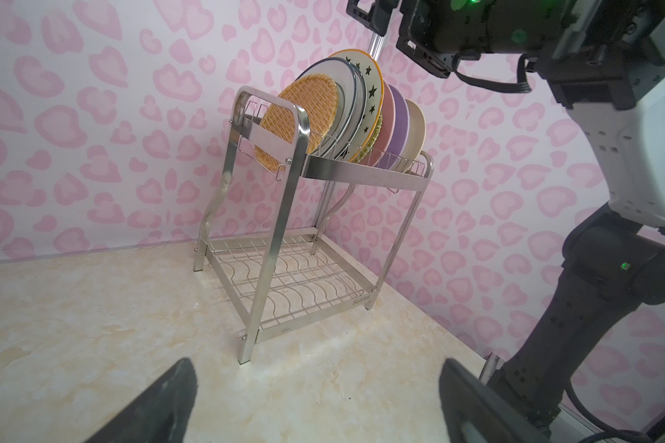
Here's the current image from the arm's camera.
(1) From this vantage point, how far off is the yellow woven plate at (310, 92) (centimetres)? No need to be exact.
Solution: 44 cm.
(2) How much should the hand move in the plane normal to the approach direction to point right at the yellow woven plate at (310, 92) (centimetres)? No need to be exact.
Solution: Left 1 cm, up 8 cm.
